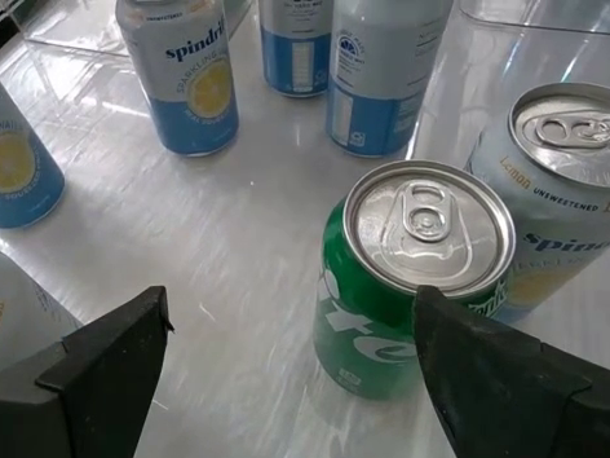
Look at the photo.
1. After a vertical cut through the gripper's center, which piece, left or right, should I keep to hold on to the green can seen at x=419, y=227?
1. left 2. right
2
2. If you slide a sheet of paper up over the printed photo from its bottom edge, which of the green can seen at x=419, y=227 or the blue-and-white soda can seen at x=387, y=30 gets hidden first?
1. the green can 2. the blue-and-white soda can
1
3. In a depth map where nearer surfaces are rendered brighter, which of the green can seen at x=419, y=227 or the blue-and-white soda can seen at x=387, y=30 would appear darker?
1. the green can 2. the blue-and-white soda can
2
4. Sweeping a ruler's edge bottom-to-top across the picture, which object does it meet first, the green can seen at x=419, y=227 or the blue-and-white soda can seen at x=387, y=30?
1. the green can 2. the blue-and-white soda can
1
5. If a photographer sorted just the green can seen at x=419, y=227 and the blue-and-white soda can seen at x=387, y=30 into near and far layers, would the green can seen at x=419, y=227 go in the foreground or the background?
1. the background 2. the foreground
2
